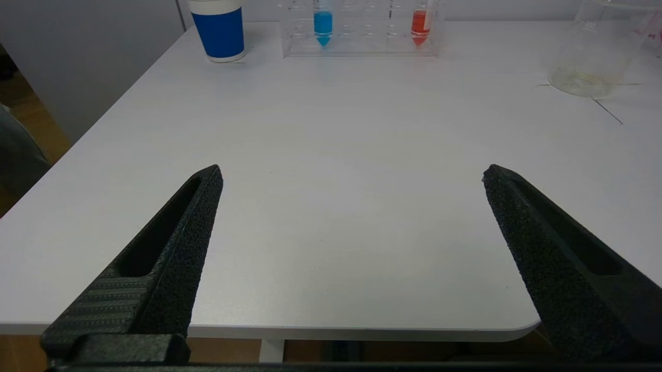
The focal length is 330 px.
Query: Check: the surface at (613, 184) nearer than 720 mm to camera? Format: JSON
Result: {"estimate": true}
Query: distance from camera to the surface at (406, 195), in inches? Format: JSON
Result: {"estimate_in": 11.8}
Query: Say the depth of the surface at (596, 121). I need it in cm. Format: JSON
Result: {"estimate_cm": 37.9}
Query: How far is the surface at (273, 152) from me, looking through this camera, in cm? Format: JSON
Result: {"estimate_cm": 35.0}
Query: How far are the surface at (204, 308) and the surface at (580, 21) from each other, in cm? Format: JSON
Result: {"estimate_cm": 50.9}
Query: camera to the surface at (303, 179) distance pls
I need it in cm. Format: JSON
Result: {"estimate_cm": 31.7}
